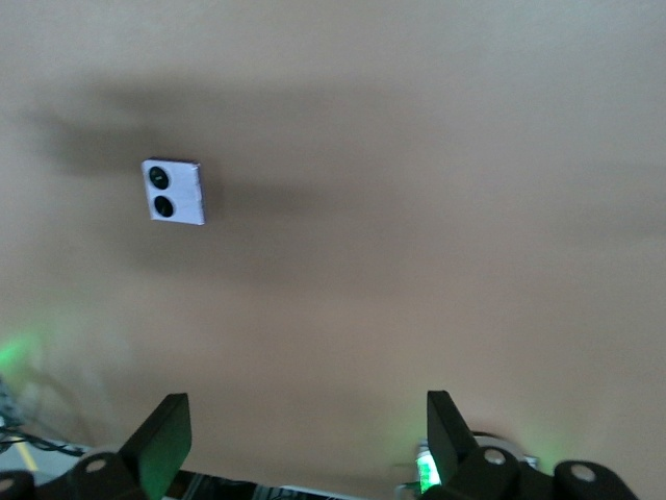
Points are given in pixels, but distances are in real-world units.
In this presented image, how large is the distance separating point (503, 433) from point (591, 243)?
0.344 metres

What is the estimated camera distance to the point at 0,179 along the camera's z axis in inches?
23.14

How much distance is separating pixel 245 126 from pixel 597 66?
0.381 metres

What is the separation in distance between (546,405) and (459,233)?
1.031ft

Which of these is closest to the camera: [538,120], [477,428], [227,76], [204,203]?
[538,120]

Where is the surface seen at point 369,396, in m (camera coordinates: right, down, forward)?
(0.056, 0.235, 0.652)

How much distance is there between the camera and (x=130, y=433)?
32.83 inches

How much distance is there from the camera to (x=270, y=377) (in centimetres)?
67.6

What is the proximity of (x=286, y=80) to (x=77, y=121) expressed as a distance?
0.959 feet

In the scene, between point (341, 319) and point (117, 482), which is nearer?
point (117, 482)

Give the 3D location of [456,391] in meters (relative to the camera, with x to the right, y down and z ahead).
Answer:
(0.185, 0.213, 0.614)

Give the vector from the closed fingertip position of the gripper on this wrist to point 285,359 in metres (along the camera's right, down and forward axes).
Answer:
(-0.070, 0.115, 0.486)

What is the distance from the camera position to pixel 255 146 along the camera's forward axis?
49.6 centimetres

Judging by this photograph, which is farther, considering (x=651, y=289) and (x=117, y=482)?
(x=651, y=289)

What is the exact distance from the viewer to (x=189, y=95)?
481mm

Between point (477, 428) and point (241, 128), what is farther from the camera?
point (477, 428)

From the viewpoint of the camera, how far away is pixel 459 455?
0.372 feet

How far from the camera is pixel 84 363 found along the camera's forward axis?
2.462 feet

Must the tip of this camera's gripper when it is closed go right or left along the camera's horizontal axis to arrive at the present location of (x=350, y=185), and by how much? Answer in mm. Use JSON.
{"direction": "right", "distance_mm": 29}

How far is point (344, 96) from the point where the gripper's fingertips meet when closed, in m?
0.370

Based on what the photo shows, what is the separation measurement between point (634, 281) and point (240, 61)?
0.534 meters

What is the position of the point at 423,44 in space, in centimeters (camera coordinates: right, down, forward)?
(9.0, -21.4, 41.3)

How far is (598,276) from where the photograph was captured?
0.489 meters

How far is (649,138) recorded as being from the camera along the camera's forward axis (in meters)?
0.413

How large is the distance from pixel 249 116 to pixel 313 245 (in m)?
0.182

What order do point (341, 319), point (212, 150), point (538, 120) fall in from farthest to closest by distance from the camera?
point (341, 319)
point (212, 150)
point (538, 120)

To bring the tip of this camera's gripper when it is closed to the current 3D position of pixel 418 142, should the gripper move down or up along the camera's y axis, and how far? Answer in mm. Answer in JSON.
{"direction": "up", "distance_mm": 184}
